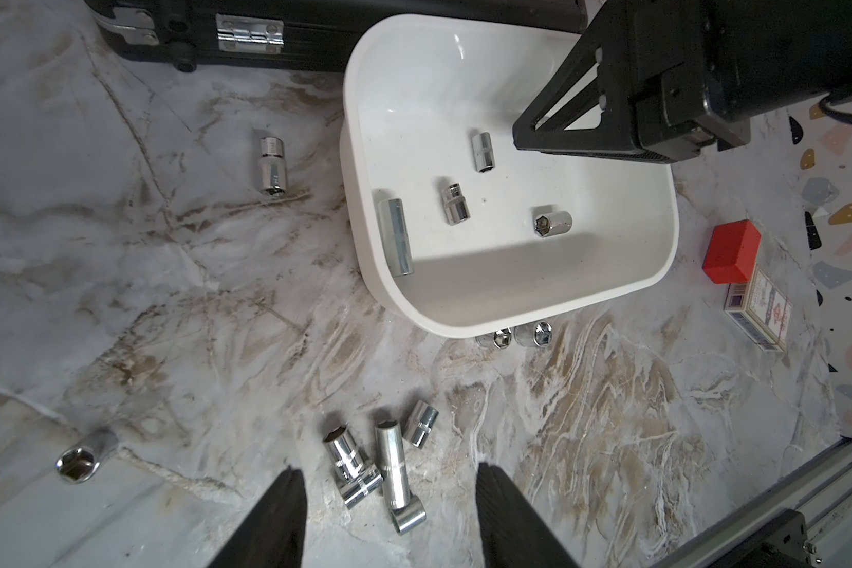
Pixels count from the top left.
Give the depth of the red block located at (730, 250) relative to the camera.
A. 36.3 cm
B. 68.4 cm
A. 36.3 cm
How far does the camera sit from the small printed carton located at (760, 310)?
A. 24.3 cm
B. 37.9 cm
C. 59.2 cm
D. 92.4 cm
B. 37.9 cm
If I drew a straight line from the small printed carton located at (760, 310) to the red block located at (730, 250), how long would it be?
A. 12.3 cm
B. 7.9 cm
B. 7.9 cm
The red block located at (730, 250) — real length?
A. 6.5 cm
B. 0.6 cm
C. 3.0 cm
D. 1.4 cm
A. 6.5 cm
